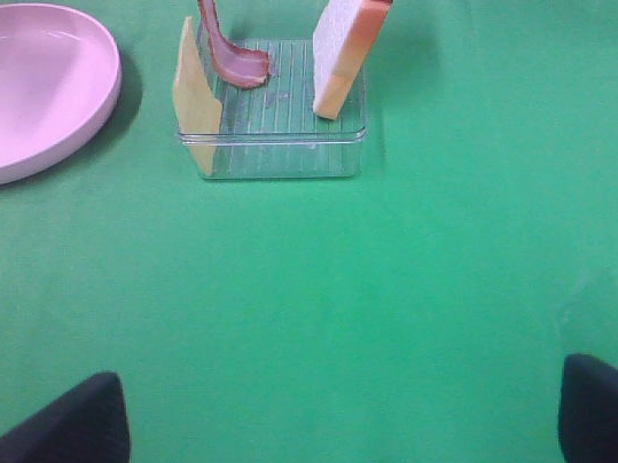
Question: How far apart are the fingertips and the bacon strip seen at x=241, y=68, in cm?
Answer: Approximately 43 cm

